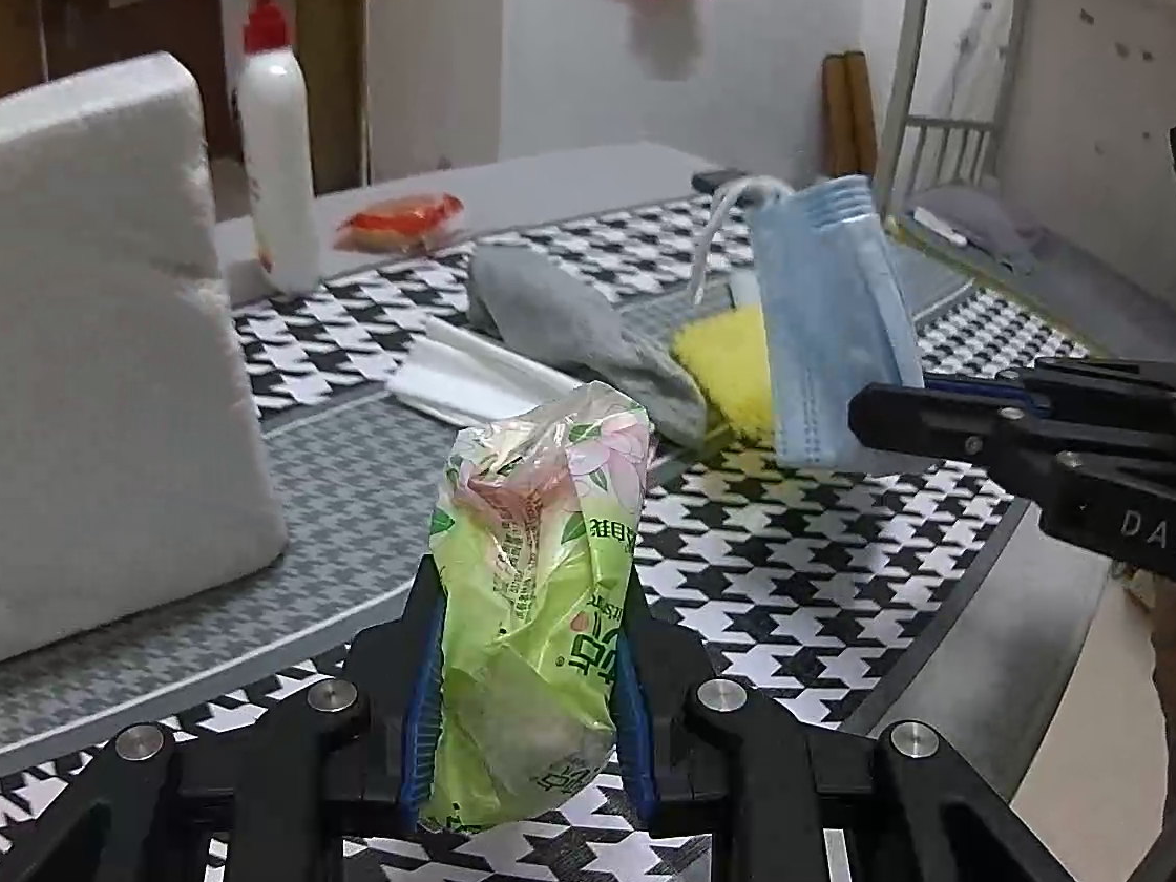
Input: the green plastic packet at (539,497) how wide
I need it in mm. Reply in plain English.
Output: From the image, the width of the green plastic packet at (539,497) is estimated at 28 millimetres.
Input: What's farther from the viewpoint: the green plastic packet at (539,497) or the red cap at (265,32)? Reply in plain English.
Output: Between the green plastic packet at (539,497) and the red cap at (265,32), the one lying at greater depth is the red cap.
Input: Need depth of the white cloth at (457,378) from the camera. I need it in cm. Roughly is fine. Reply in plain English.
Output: Seen from the camera, the white cloth at (457,378) lies at a depth of 29 centimetres.
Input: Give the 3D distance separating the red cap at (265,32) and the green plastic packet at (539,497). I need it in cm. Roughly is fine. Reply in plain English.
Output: Taking depth into account, the red cap at (265,32) and the green plastic packet at (539,497) are 32 centimetres apart.
